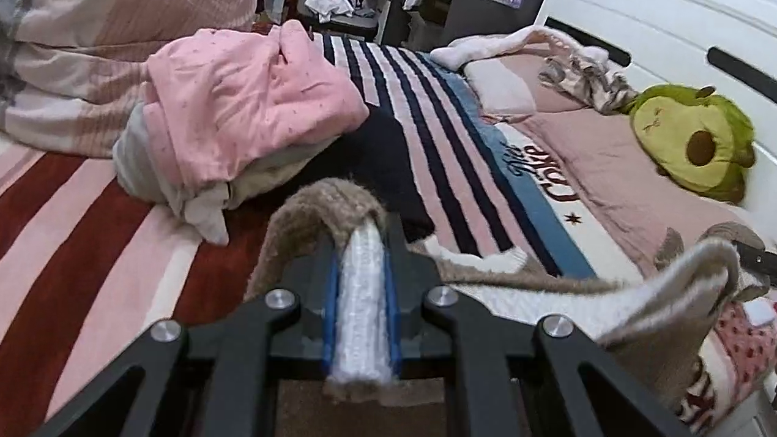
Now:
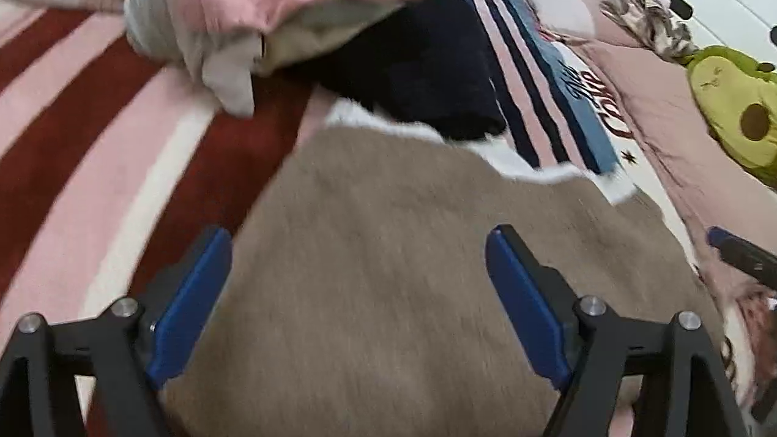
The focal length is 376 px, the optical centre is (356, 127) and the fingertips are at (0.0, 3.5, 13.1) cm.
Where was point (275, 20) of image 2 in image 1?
[235, 172]
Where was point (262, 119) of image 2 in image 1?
[235, 242]
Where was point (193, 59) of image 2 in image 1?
[176, 204]
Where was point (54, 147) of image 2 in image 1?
[78, 271]
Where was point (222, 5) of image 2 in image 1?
[193, 164]
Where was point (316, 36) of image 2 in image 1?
[271, 175]
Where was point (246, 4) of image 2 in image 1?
[211, 161]
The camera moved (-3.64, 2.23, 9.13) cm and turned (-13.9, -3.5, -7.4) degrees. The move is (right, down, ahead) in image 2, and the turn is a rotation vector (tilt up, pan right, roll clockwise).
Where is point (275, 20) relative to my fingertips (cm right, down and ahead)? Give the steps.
In image 1: (235, 172)
Lens distortion: too large to triangulate
Depth by eye: about 28.3 cm
Right of the camera: about -6.5 cm
Down from the camera: about -8.4 cm
From the fingertips = (right, down, depth) - fingertips = (-6.5, -8.4, 28.3) - (0.0, 3.5, 13.1) = (-6.5, -11.9, 15.2) cm
Between the fingers? no
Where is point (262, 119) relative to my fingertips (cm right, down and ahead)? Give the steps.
In image 1: (235, 242)
Lens distortion: too large to triangulate
Depth by eye: about 31.6 cm
Right of the camera: about -8.1 cm
Down from the camera: about -0.7 cm
From the fingertips = (right, down, depth) - fingertips = (-8.1, -0.7, 31.6) - (0.0, 3.5, 13.1) = (-8.1, -4.2, 18.5) cm
Between the fingers? no
